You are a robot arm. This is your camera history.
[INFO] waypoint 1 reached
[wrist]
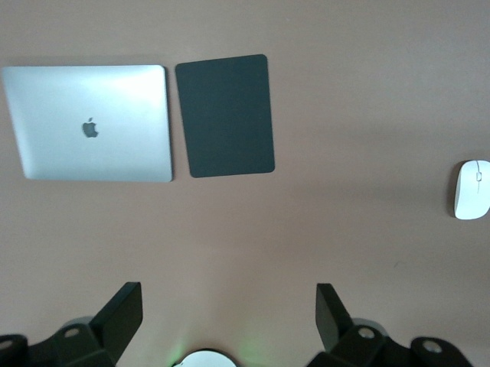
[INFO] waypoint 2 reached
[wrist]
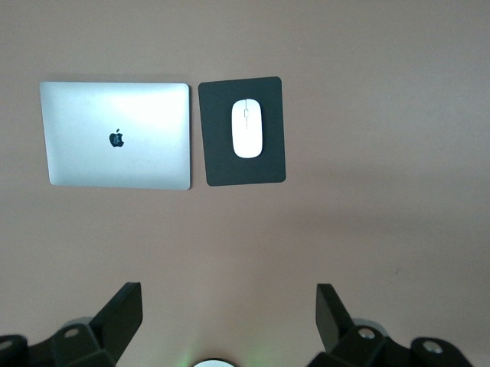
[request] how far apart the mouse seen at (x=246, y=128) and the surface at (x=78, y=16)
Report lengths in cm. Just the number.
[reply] 39.3
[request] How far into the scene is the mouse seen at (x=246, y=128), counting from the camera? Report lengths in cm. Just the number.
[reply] 58.0
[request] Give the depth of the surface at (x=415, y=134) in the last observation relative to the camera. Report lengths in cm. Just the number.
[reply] 58.3
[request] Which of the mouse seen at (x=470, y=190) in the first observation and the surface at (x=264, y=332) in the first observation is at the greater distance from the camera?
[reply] surface at (x=264, y=332) in the first observation
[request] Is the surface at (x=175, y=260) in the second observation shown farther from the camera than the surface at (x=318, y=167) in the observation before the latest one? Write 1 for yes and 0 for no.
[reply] 1
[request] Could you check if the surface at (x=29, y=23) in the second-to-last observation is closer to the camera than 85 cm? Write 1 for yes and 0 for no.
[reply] 1
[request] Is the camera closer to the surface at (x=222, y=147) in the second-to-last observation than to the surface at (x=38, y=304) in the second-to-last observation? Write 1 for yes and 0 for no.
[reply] 1
